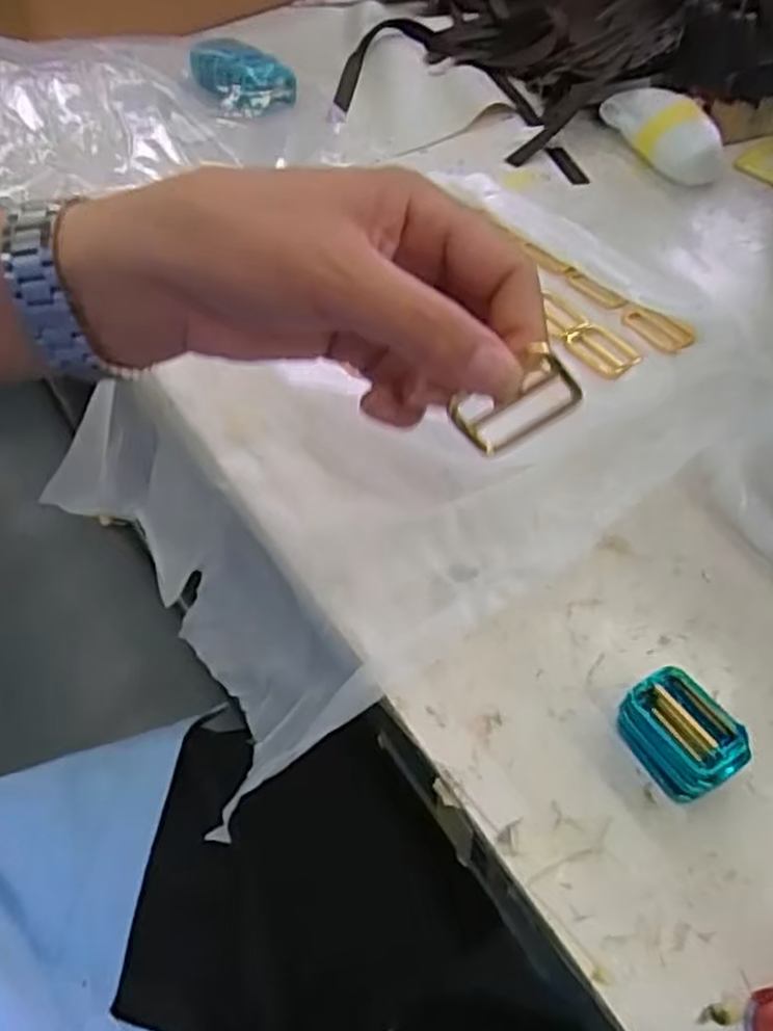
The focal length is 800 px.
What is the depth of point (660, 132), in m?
0.63
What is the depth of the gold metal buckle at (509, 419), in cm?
28.7
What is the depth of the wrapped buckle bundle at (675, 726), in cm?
32.5
